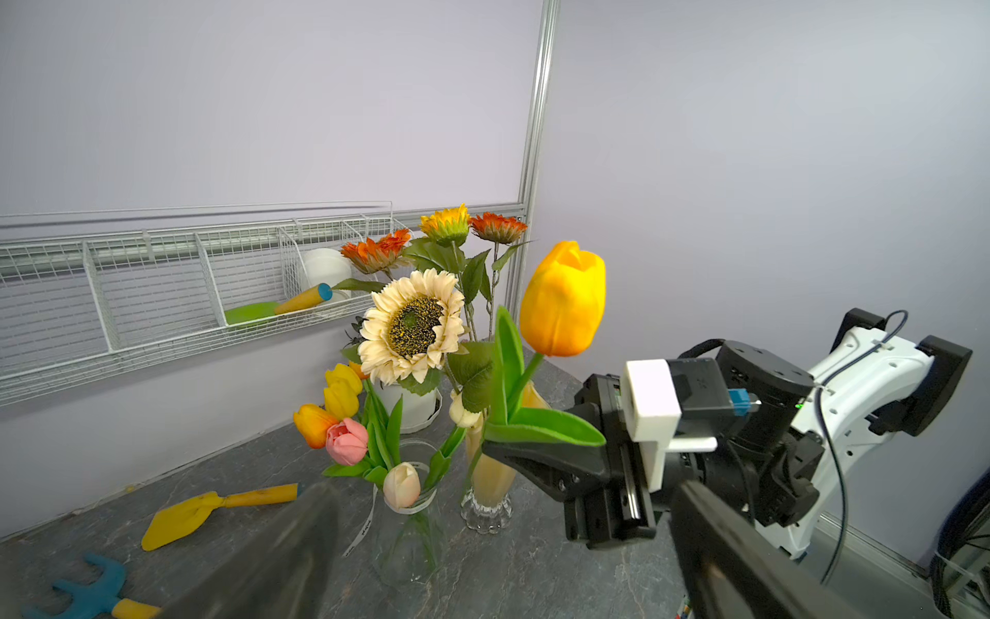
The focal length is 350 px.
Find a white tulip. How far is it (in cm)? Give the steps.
Position in the image: (400, 488)
Edges: (392, 468), (411, 505)
Apparent size = √((411 - 392)² + (505 - 468)²) = 42 px
Actual size ≈ 3.8 cm
Distance from the camera = focal length · actual size / apparent size = 350 · 3.8 / 42 = 31.7 cm
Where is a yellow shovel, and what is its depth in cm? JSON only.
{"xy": [180, 519], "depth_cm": 52.7}
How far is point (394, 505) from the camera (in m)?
0.323
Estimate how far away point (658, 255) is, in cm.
81.7
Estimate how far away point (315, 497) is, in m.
0.091
